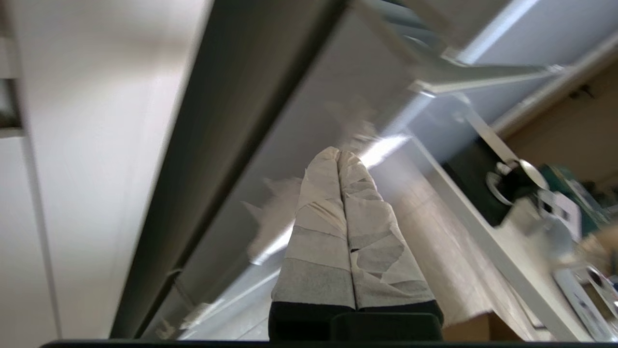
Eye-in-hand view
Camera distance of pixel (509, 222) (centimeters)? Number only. 79.7
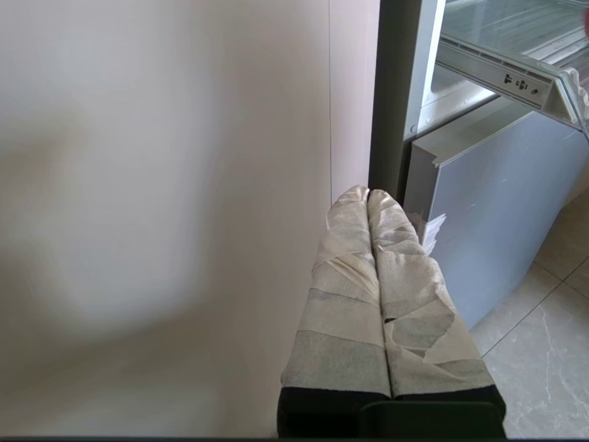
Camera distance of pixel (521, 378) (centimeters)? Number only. 110.2
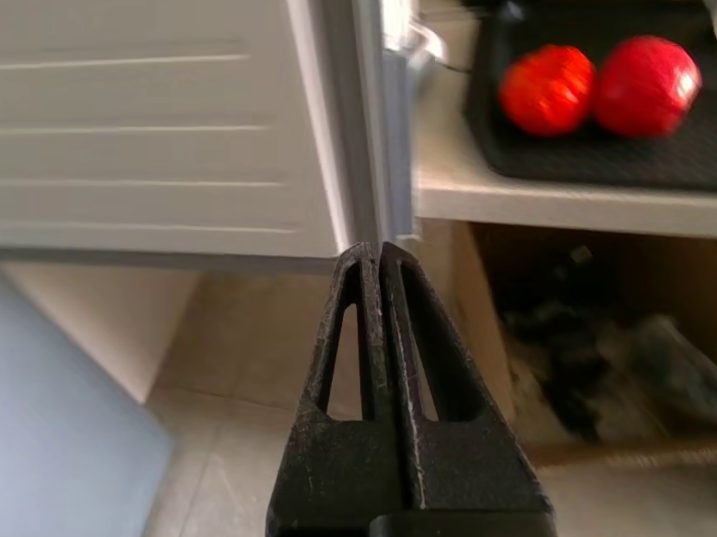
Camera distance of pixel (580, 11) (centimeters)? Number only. 65.7
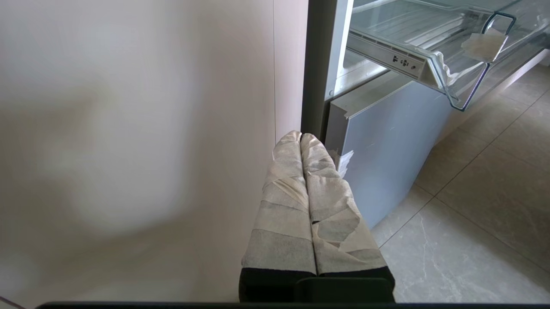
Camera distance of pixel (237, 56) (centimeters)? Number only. 38.5
